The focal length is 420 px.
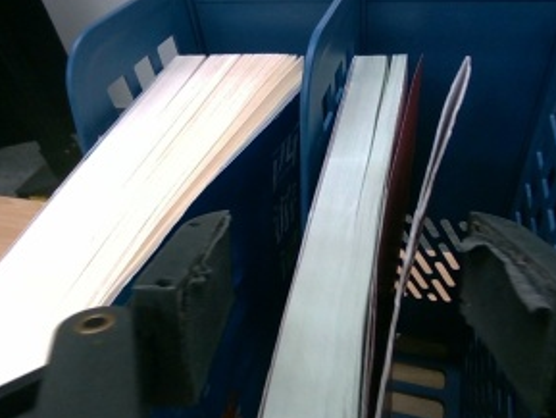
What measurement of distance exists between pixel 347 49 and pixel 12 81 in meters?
1.497

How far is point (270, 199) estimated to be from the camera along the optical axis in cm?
17.7

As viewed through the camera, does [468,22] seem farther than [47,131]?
No

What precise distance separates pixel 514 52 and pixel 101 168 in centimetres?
16.6

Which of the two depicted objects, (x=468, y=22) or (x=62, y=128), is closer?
(x=468, y=22)

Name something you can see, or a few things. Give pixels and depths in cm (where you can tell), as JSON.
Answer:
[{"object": "thick book", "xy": [145, 176], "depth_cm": 13.1}, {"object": "thin sheet", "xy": [428, 185]}]

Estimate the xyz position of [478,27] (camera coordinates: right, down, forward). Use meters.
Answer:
(0.082, -0.074, 0.166)

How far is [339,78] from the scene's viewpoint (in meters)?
0.153

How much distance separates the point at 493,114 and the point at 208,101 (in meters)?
0.129

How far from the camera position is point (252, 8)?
0.194 metres

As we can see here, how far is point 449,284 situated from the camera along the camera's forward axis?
278 mm

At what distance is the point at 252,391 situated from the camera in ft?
0.643

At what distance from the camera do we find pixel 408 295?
303 mm

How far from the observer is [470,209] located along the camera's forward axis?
227 mm

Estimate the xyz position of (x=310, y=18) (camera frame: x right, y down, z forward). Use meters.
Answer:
(0.015, -0.086, 0.189)

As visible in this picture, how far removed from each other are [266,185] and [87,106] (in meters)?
0.070

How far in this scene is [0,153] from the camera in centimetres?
162.9

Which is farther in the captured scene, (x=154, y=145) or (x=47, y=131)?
(x=47, y=131)
